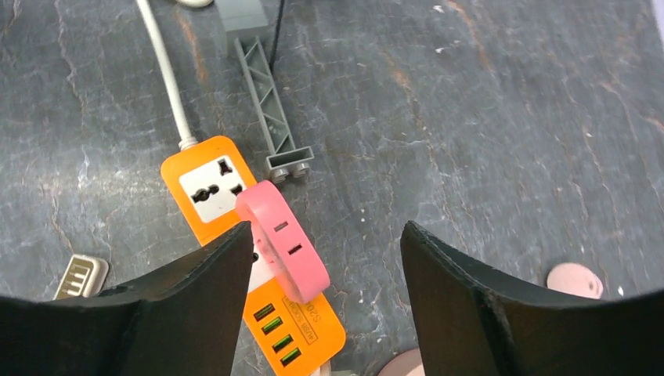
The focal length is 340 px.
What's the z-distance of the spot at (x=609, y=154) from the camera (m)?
0.355 m

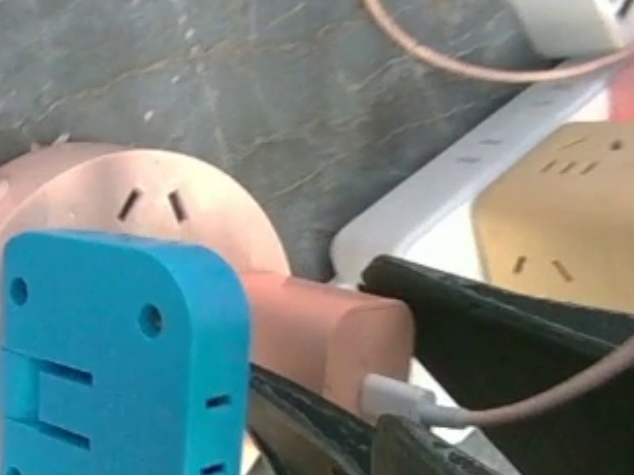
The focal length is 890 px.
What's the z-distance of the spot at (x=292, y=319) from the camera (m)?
0.195 m

